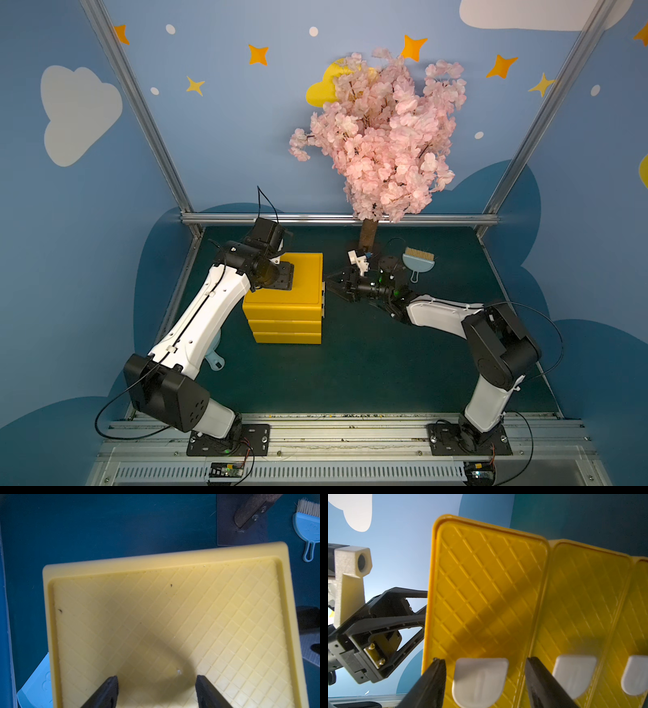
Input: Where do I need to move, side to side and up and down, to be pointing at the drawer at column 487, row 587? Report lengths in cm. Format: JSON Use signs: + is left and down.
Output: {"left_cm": 0.1, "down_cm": -4.7}
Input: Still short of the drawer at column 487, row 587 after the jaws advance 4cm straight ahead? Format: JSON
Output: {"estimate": false}
